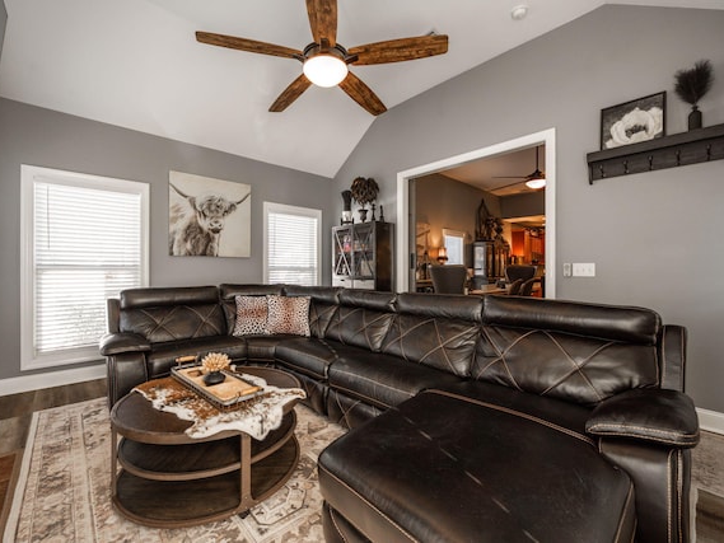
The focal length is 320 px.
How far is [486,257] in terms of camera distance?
7.26m

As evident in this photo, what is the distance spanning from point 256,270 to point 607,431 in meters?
4.36

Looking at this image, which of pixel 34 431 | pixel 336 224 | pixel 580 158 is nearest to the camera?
pixel 34 431

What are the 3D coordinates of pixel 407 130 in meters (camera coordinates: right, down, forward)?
(0.62, -1.94, 4.47)

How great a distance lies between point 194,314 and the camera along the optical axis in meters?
3.39

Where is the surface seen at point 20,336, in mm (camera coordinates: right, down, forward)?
(-3342, 635, 3012)

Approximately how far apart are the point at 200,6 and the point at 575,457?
4041mm

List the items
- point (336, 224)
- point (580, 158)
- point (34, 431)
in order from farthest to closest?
point (336, 224)
point (580, 158)
point (34, 431)

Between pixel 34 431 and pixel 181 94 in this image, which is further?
pixel 181 94

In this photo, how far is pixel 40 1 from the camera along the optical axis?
2.49m

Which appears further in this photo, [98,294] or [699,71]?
[98,294]

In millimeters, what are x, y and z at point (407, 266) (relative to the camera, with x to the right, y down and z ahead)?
(630, -71, 4556)

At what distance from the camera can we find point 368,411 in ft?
7.12

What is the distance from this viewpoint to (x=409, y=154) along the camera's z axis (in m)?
4.46

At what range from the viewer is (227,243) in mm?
4398

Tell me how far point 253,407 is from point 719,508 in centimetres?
239

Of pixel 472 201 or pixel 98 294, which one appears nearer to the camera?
pixel 98 294

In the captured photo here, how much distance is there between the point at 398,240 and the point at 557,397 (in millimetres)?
2999

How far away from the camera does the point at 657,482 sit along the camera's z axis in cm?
114

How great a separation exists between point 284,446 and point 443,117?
3940 millimetres

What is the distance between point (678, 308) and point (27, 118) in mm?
6027

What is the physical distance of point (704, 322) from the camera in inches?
98.3

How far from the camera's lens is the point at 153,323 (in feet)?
10.2
